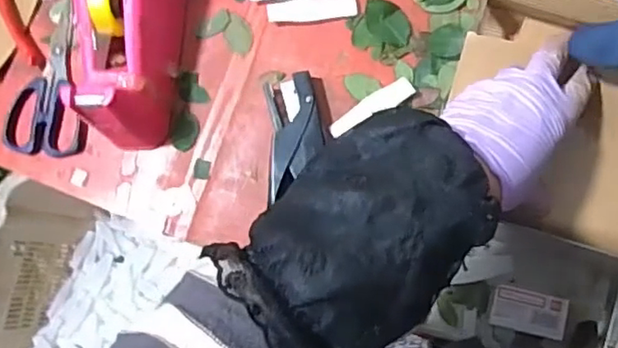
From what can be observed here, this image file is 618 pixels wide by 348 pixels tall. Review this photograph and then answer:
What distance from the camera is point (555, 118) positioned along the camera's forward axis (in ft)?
1.17

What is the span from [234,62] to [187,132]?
0.277 ft

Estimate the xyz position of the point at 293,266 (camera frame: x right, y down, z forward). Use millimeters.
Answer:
(-7, 45, 289)

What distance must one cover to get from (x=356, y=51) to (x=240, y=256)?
0.34 meters

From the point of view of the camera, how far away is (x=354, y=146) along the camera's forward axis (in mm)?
326

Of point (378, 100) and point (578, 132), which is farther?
point (378, 100)

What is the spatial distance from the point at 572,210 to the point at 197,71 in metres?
0.39

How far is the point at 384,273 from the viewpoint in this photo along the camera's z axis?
29.0 centimetres

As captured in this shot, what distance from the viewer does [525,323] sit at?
20.66 inches

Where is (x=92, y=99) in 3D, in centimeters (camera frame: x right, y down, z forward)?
(-18.2, -6.3, 52.7)

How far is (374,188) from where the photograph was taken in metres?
0.30

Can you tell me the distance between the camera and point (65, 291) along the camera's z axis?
50.71 inches

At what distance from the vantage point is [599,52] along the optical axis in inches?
14.77

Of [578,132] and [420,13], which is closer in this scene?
[578,132]

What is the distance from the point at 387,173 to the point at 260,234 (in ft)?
0.24

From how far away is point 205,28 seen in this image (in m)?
0.63

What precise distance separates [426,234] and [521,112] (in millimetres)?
113

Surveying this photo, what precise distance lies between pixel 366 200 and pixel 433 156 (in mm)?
43

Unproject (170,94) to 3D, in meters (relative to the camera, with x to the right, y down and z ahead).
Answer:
(-0.133, -0.078, 0.602)

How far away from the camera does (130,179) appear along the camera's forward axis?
2.017ft
